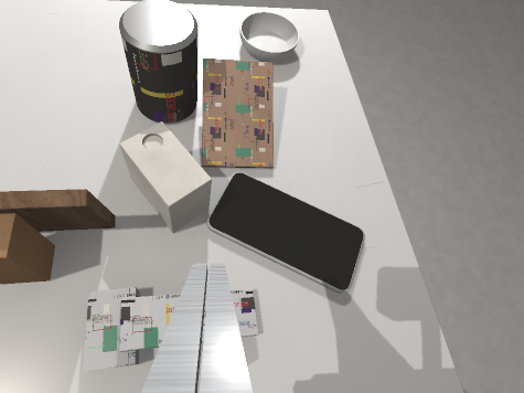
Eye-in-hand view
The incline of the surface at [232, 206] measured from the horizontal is 0°.
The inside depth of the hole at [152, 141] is 0.004 m.
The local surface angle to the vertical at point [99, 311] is 90°.
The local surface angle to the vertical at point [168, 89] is 0°.
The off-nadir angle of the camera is 28°.
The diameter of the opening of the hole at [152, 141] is 0.019 m.
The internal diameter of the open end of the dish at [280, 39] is 0.080 m.
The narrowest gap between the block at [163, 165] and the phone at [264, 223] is 0.004 m.
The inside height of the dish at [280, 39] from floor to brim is 0.023 m.
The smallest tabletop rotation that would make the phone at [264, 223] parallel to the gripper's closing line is 26°.
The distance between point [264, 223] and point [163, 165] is 0.121 m.
